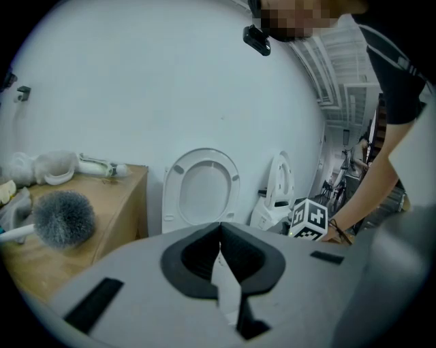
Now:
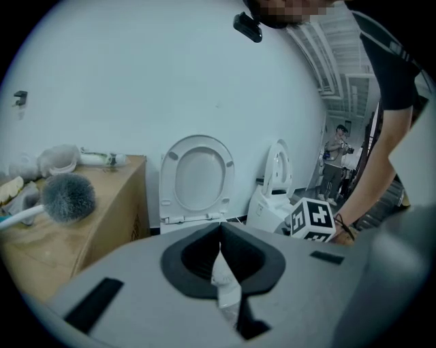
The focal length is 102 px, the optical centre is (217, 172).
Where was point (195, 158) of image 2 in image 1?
[201, 171]
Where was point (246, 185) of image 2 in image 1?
[250, 198]
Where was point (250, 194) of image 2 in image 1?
[253, 206]
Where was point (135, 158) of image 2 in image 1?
[136, 169]
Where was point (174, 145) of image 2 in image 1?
[179, 158]
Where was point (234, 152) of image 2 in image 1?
[239, 166]
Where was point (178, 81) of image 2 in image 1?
[183, 91]
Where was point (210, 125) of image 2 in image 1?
[214, 137]
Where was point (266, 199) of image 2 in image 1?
[269, 211]
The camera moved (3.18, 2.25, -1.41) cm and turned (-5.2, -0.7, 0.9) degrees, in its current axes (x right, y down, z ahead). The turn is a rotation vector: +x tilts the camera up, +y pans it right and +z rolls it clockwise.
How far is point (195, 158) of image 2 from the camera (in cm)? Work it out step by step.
Same point in image 1: (201, 171)
Lens distortion: small
Without the rotation = (201, 171) rotated by (5.2, 0.7, -0.9) degrees = (202, 162)
Shift in x = 202 - 195 = 7 px, too small to triangulate
Estimated depth ≈ 43.0 cm
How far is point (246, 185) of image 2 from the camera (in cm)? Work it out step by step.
Same point in image 1: (250, 198)
Lens distortion: small
Without the rotation = (250, 198) rotated by (5.2, 0.7, -0.9) degrees = (251, 188)
Shift in x = 251 - 246 = 5 px, too small to triangulate
Estimated depth ≈ 93.7 cm
